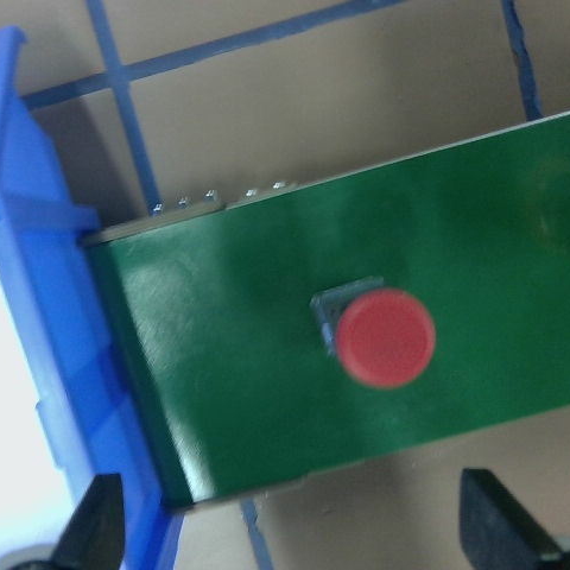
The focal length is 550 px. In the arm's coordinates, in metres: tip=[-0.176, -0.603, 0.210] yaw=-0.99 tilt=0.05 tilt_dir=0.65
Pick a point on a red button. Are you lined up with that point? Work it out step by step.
Red button: pixel (385, 331)
Going straight down, the gripper lands at: (271, 381)
Offset right in the picture ≈ 0.047 m
Offset up in the picture ≈ 0.032 m
Picture right, in the arm's axes = (cos(yaw), sin(yaw)) = (cos(-0.99), sin(-0.99)) = (0.549, -0.836)
Picture up, in the arm's axes = (-sin(yaw), cos(yaw)) = (0.836, 0.549)
Move = offset right × picture right + offset up × picture up = 0.047 × (0.549, -0.836) + 0.032 × (0.836, 0.549) = (0.053, -0.022) m
Goal = tip + move = (-0.176, -0.603) + (0.053, -0.022) = (-0.123, -0.625) m
Length of the move = √(0.053² + (-0.022)²) = 0.057 m
Lined up (within 0.02 m)? 0.057 ≥ 0.02, so no
